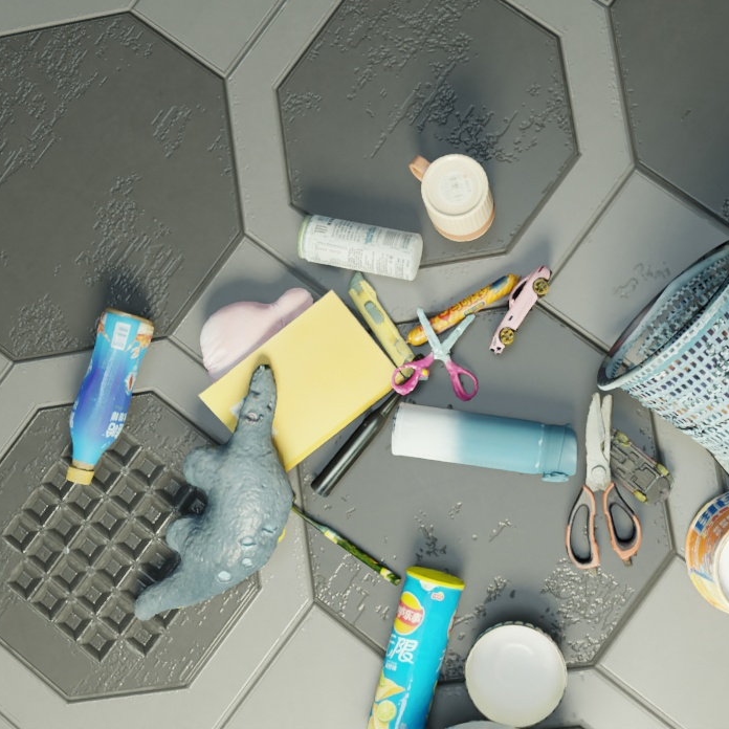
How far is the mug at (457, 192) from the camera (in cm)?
115.3
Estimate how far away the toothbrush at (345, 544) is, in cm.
117.6
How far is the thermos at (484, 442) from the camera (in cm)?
114.1
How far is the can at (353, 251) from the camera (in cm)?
118.3
